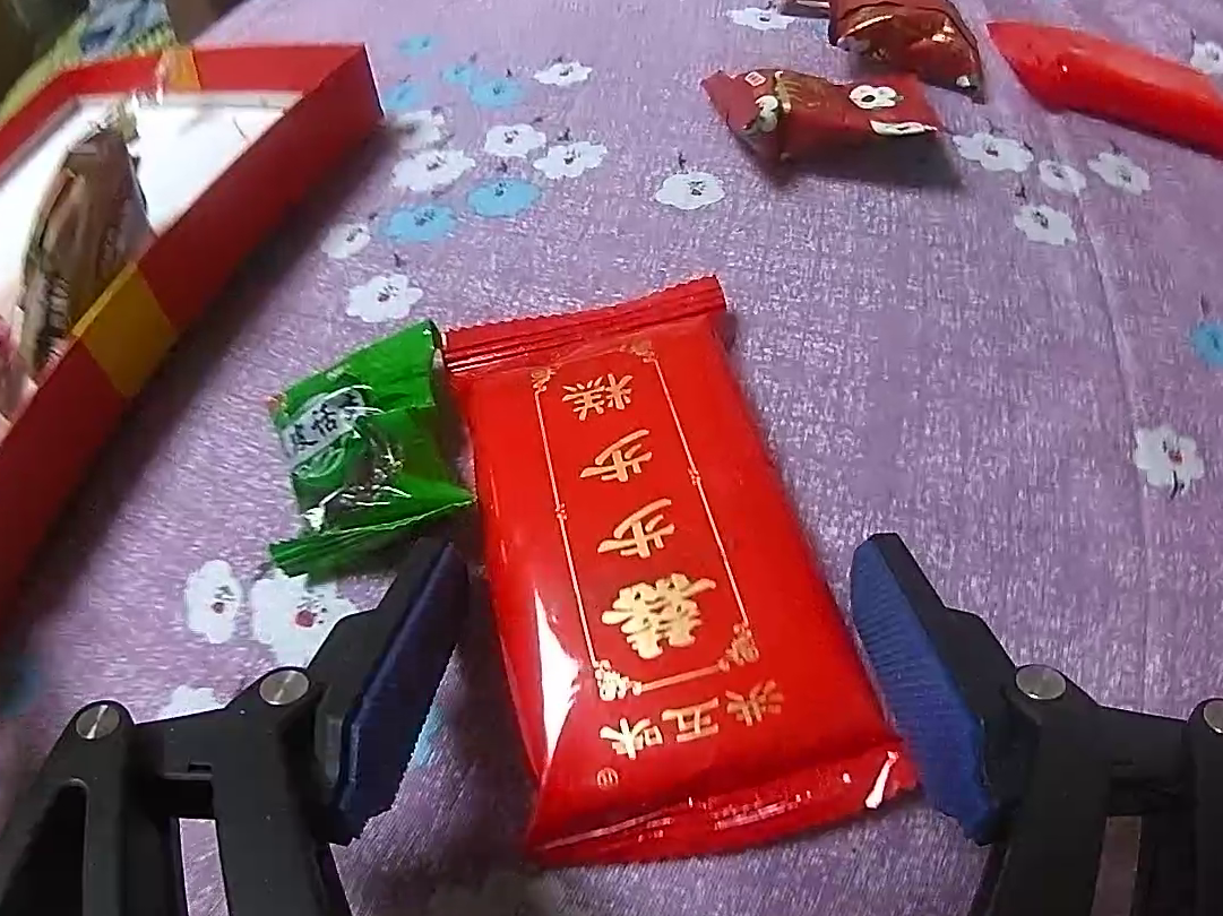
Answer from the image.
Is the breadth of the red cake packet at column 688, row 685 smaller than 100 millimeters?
yes

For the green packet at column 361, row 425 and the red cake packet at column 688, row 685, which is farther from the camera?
I'd go with the green packet.

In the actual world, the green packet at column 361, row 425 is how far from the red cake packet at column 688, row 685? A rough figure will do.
Just about 0.08 meters.

